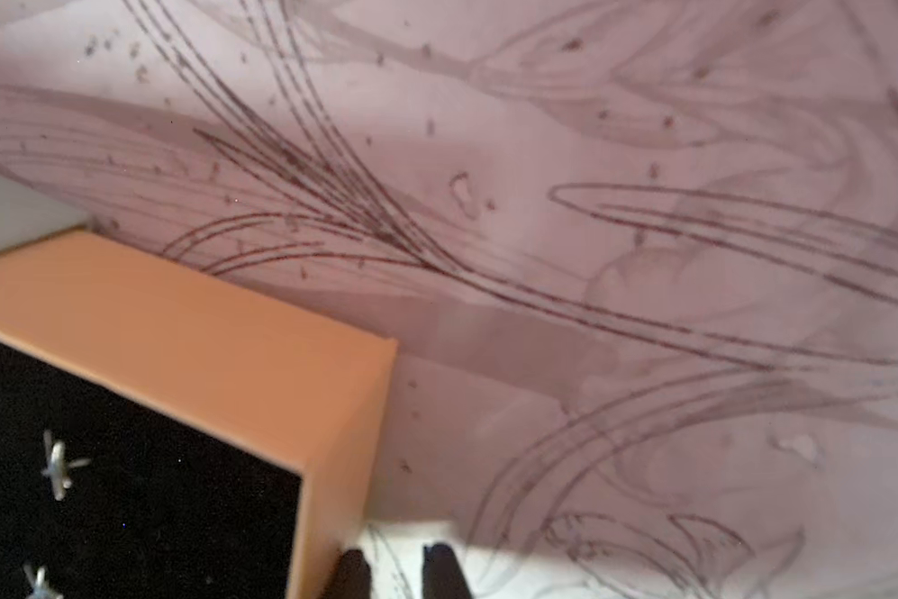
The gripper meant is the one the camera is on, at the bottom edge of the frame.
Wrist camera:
**In order to align with the small silver star-shaped earring seen at column 39, row 595, should the arm translate left or right?**
left

**how far forward along the gripper's pointing direction is the small silver star-shaped earring seen at column 39, row 595 relative to the finger tips**
around 0.8 cm

**Up or down in the image to point at the small silver star-shaped earring seen at column 39, row 595?**
down

